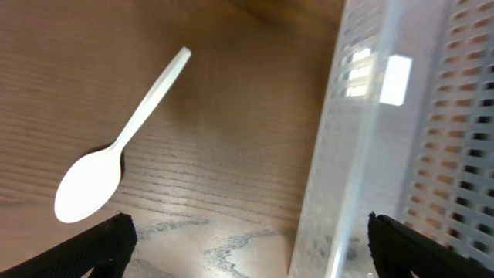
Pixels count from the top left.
how far is the utensil handle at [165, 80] off the gripper centerline, left or right? No need to be exact.

For the utensil handle: 7 centimeters left.

How far forward is the utensil handle, measured from the fingertips along where the gripper points? No need to be exact.

Roughly 14 centimeters ahead of the tips.

How far is the white spoon displaced sideways from the gripper fingers? No need to be exact.

I'd say 13 centimeters left.

How far to go forward till I'm level with the white spoon? No need to be exact.

I'd say 10 centimeters.

